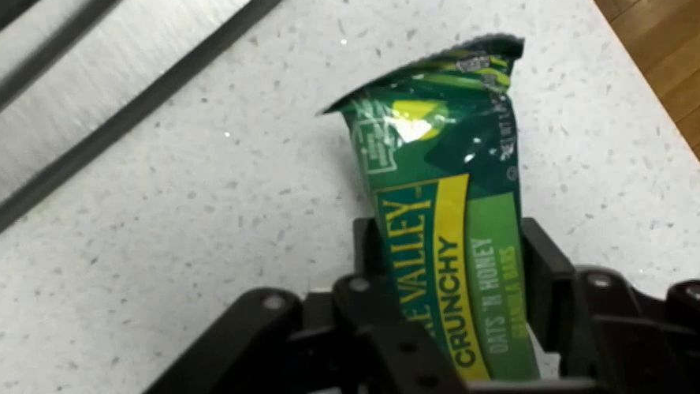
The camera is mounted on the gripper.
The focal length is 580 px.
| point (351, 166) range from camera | 20 cm |
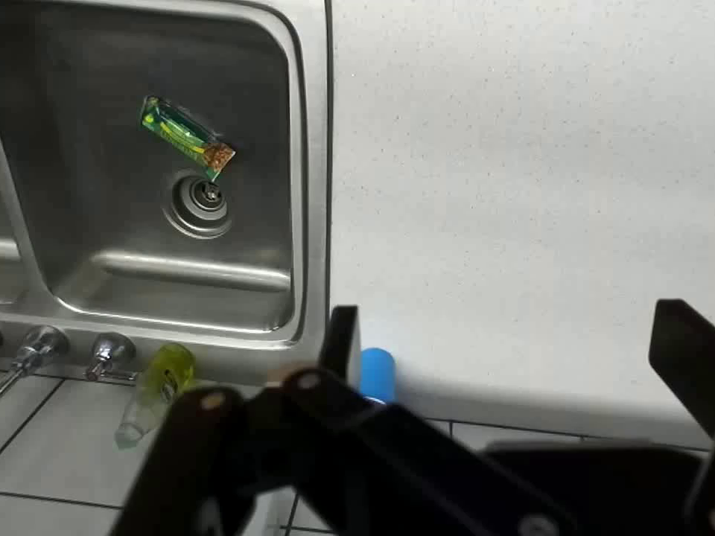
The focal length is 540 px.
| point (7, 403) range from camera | 82 cm |
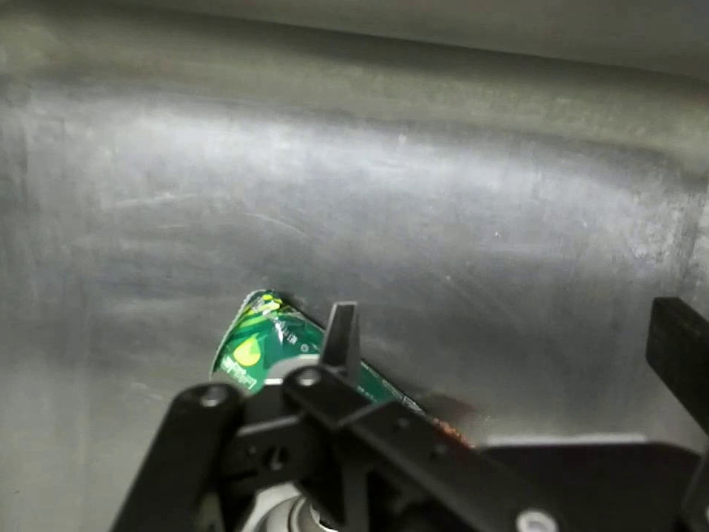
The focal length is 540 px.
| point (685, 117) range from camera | 22 cm |
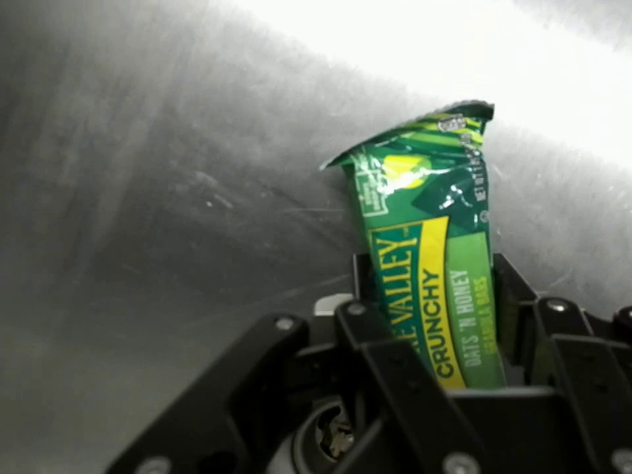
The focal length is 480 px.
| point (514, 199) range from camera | 18 cm |
